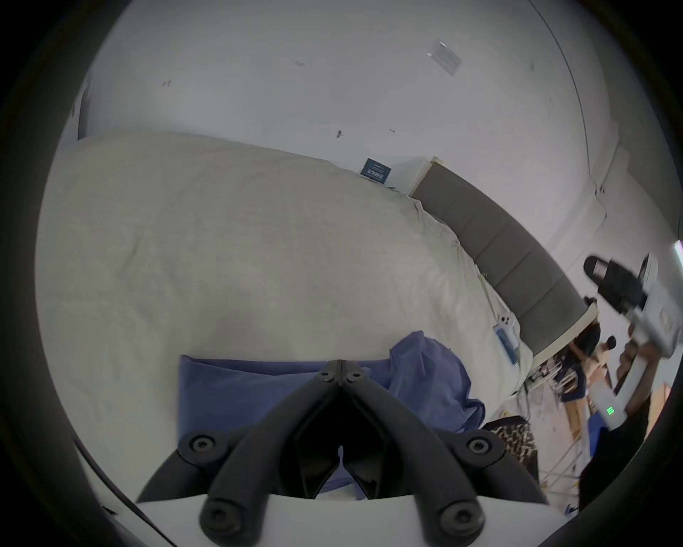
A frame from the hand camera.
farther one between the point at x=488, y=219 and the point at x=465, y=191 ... The point at x=465, y=191.
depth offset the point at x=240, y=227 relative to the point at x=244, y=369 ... 14.2 cm.
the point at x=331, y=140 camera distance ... 92.9 cm.
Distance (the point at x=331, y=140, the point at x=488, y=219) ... 88.0 cm.
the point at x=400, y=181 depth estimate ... 122.4 cm.
